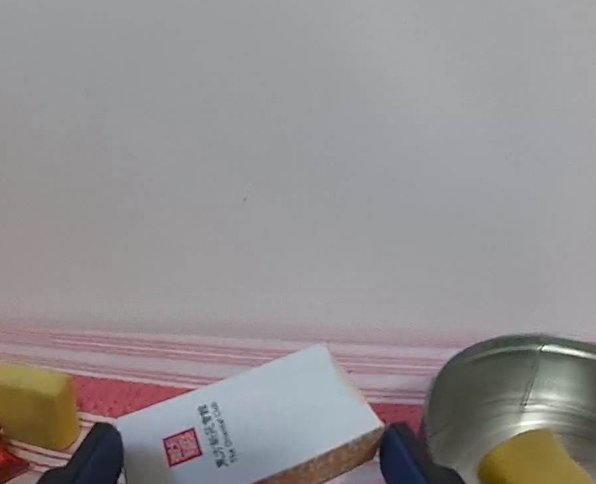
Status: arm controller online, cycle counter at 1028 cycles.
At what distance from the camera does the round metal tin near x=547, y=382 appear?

26.5 cm, roughly.

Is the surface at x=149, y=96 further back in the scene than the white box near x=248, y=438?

Yes

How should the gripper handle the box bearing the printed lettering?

It should hold the box by opposite sides with gentle, even pressure to avoid crushing it.

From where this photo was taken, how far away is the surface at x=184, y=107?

35.1 cm or so.

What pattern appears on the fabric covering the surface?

Red, pink and white stripes

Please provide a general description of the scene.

A white box with printed lettering and a red emblem is positioned between two dark gripper fingers above a striped surface. A yellow block lies to the left, and a metal container holding another yellow item stands to the right. A plain, pale backdrop fills the upper part of the view.

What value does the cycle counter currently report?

The cycle counter reports 1028 cycles.

